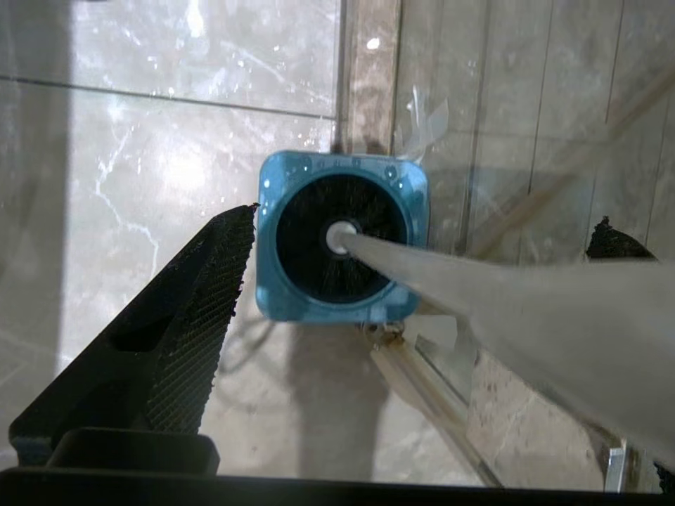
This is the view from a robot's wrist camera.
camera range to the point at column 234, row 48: 38.9 cm
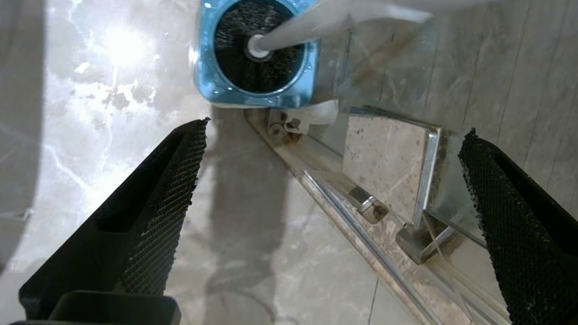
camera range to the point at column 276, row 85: 30.0 cm
